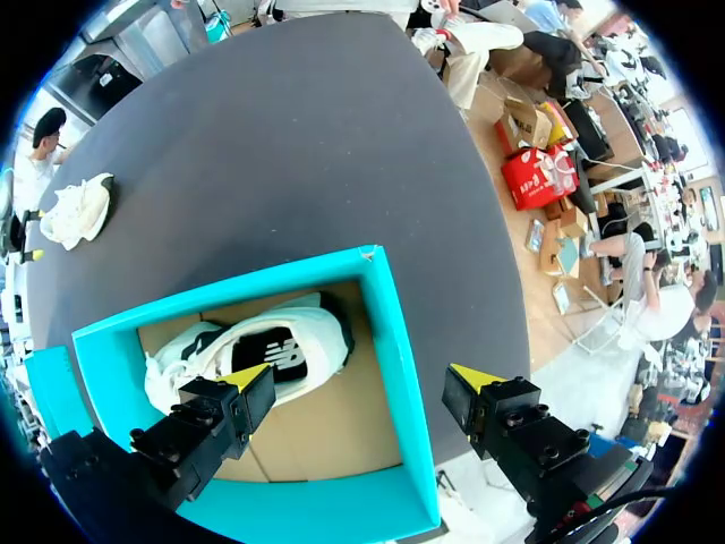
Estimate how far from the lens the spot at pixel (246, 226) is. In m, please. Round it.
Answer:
roughly 0.28 m
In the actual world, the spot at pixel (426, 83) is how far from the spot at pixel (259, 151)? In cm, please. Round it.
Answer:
roughly 31 cm
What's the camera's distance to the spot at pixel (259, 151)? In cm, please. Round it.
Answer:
roughly 28 cm
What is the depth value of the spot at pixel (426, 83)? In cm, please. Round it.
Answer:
roughly 32 cm
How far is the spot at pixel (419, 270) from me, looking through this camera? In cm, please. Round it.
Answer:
roughly 29 cm
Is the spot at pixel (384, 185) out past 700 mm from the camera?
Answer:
no
